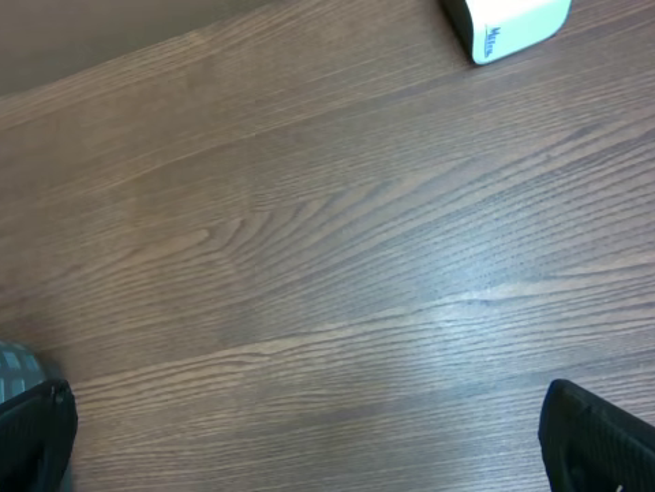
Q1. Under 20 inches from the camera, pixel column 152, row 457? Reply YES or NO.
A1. YES

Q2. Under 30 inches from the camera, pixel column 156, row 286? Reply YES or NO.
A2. YES

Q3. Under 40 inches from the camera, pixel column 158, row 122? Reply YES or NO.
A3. YES

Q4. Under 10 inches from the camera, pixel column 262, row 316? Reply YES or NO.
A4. NO

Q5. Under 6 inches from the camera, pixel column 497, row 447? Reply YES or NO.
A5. NO

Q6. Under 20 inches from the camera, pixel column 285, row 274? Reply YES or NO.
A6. YES

